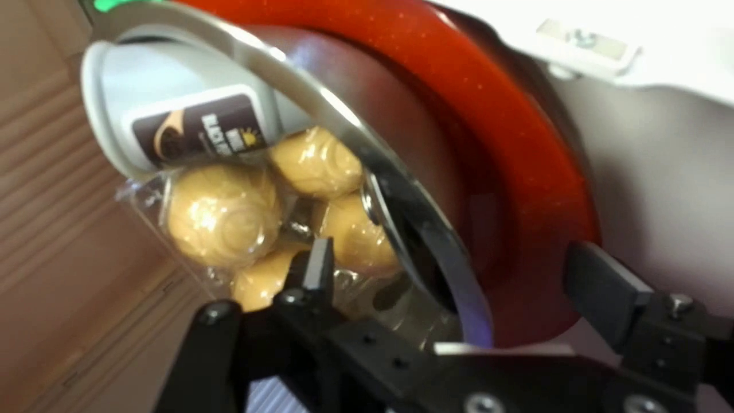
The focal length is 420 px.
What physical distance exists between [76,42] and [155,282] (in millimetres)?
174

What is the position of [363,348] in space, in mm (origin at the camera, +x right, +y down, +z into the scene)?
(-1, 29, 89)

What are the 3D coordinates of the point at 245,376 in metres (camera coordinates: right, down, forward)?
(-0.031, 0.043, 0.108)

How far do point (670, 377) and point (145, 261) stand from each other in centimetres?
32.1

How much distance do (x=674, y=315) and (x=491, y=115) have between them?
0.287 feet

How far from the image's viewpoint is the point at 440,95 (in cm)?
16.1

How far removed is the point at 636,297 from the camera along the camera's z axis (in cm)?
12.3

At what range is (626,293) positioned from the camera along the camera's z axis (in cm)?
12.6

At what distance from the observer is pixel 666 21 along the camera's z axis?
0.110m

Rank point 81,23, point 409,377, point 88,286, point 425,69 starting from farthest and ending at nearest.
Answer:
point 88,286 → point 81,23 → point 425,69 → point 409,377

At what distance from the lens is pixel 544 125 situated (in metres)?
0.158

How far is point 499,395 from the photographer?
0.075 metres

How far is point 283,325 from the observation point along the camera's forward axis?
10.9cm

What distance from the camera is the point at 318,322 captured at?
0.105m

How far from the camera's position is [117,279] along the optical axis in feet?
0.983

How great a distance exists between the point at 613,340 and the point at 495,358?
0.060 metres

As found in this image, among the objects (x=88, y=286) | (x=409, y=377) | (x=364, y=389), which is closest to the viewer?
(x=409, y=377)

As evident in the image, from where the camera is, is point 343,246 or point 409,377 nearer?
point 409,377

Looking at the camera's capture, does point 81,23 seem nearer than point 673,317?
No

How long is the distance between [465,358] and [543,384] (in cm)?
1.6

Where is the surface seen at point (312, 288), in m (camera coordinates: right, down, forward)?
(-0.016, 0.023, 0.120)

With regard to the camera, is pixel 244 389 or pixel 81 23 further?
pixel 81 23

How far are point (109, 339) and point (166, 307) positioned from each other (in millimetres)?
41
